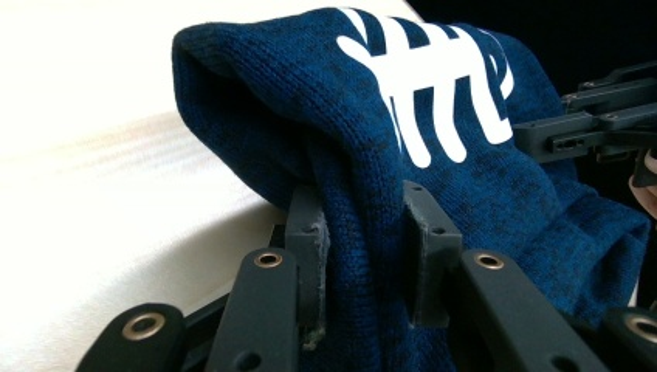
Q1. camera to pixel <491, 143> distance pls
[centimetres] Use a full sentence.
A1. The range from the camera to pixel <491, 143> is 17 centimeters.

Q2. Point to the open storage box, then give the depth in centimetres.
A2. The camera can't see the open storage box from here.

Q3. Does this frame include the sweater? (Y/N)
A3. Y

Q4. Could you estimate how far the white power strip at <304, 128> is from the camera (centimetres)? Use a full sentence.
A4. I'd need a view that shows the white power strip, and this one doesn't.

